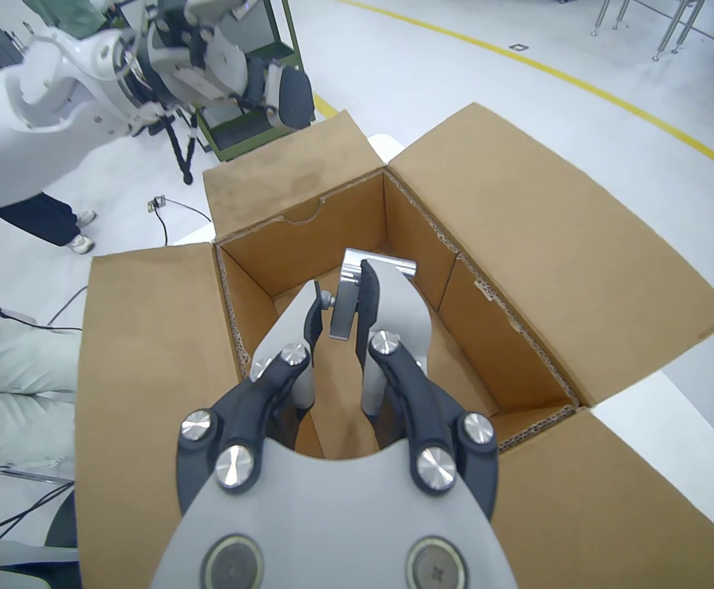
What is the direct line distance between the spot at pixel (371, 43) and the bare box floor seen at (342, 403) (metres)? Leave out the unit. 2.98
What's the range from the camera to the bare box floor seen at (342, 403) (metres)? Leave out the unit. 0.35
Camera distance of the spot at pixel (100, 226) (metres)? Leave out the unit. 1.57
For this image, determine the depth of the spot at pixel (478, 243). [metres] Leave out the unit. 0.24
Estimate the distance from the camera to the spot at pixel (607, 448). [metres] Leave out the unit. 0.15
